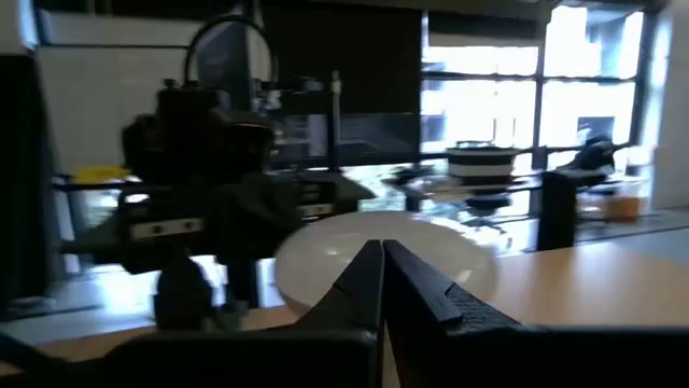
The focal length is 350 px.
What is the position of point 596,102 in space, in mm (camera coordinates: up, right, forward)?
(934, 2504, 3513)

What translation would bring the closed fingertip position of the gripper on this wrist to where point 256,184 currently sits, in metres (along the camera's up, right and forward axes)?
(0.026, -0.081, 0.157)

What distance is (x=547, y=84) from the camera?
3.424 metres

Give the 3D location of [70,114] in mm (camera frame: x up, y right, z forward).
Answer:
(535, -1853, 2306)

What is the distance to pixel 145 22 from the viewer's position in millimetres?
2374

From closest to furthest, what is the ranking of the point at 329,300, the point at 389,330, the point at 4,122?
the point at 329,300
the point at 389,330
the point at 4,122

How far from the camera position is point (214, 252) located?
0.817 ft

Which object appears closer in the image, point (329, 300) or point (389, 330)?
point (329, 300)

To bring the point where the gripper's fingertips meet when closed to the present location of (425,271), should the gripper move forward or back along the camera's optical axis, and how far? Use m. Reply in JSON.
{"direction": "back", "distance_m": 0.028}

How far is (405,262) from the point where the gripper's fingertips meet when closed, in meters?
0.023

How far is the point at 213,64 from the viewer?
3.550 feet

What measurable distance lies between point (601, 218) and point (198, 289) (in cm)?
373.5

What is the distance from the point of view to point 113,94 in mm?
2353

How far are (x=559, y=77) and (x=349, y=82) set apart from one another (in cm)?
209.6

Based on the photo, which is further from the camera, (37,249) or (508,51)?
(508,51)

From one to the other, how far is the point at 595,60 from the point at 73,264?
16.340ft

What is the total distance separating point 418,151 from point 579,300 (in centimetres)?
271.7

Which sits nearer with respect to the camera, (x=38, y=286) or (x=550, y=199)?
(x=550, y=199)

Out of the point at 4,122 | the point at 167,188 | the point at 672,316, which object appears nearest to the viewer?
the point at 167,188

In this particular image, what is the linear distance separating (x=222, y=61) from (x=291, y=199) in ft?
3.019

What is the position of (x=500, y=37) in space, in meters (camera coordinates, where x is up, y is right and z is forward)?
(1.487, 1.419, 3.278)

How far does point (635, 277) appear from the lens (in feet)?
2.794

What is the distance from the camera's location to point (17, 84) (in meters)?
2.156

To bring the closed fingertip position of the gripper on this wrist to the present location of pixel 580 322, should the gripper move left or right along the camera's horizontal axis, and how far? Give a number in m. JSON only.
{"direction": "right", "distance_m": 0.431}

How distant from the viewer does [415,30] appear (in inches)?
122.75

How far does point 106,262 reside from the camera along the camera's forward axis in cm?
84.0

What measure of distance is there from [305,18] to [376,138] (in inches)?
46.89
